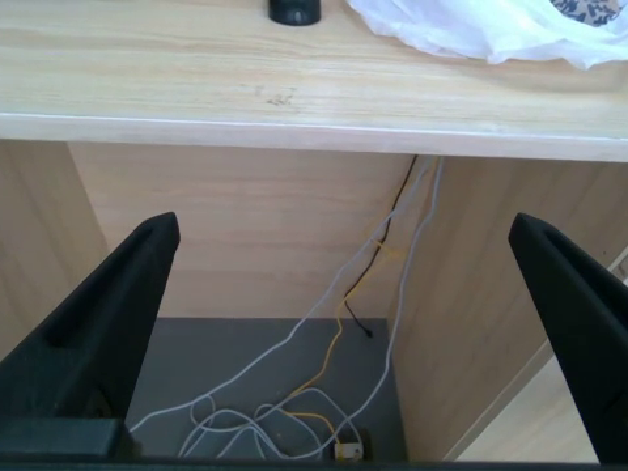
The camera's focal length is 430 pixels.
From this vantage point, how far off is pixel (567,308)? approx. 0.105 m
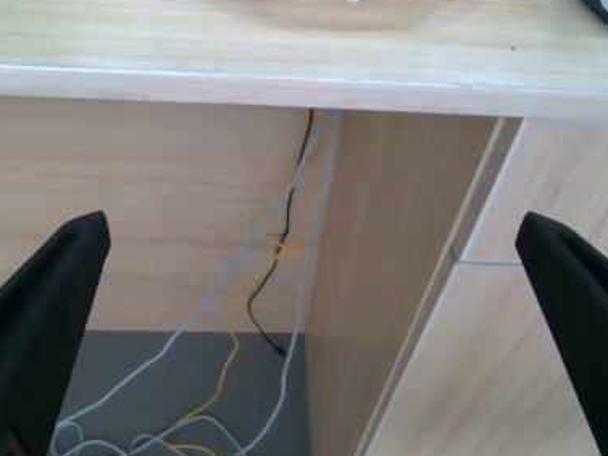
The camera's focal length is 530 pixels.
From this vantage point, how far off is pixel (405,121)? approx. 0.505 m
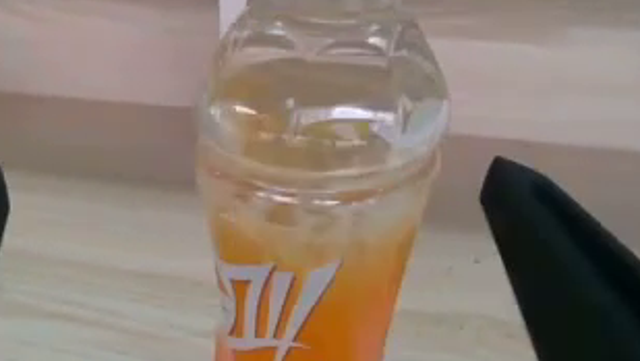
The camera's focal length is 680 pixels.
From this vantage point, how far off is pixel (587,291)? approx. 0.102 m
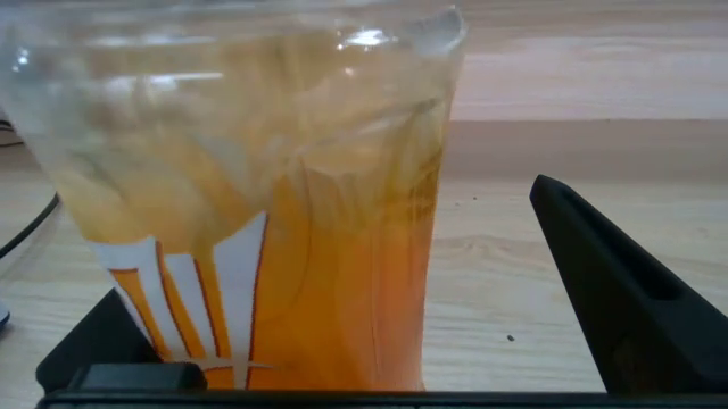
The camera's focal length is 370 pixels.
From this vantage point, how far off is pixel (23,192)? approx. 0.326 m
